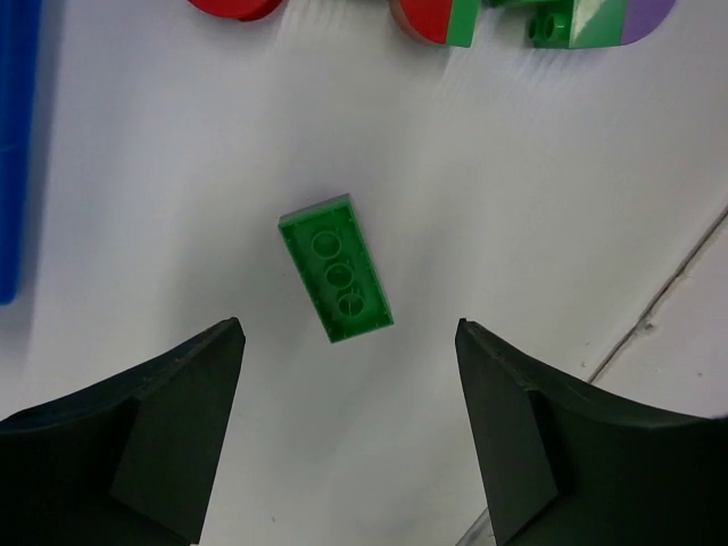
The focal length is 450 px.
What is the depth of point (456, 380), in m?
0.268
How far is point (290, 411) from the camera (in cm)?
27.0
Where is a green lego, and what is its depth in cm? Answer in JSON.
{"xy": [322, 233], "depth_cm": 18.8}
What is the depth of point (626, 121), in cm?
20.3
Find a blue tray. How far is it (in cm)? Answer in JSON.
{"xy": [21, 91], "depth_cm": 17.3}
